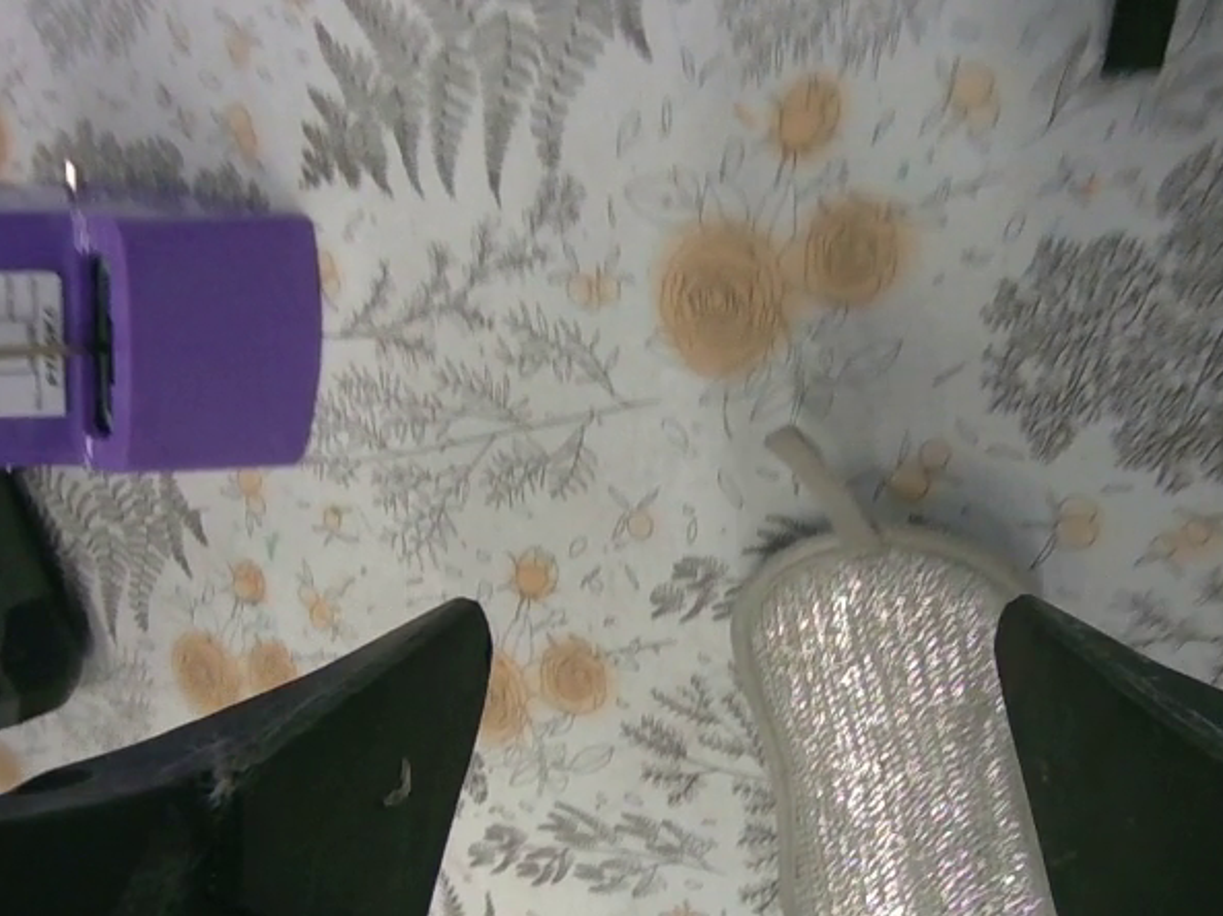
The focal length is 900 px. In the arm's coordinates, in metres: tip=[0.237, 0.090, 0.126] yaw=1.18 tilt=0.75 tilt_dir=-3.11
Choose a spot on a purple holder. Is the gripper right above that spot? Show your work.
Purple holder: at (163, 283)
Going straight down, the gripper lands at: (895, 489)
Offset right in the picture ~ -0.213 m
Offset up in the picture ~ 0.062 m
Picture right, in the arm's axes = (cos(yaw), sin(yaw)) = (cos(1.18), sin(1.18)) = (0.381, 0.925)
Picture up, in the arm's axes = (-sin(yaw), cos(yaw)) = (-0.925, 0.381)
Move = offset right * picture right + offset up * picture up = -0.213 * (0.381, 0.925) + 0.062 * (-0.925, 0.381) = (-0.139, -0.173) m
New position = tip + move = (0.237, 0.090) + (-0.139, -0.173) = (0.098, -0.083) m
Length of the move = sqrt((-0.139)**2 + (-0.173)**2) = 0.222 m
Lined up (within 0.02 m)? 0.222 >= 0.02, so no
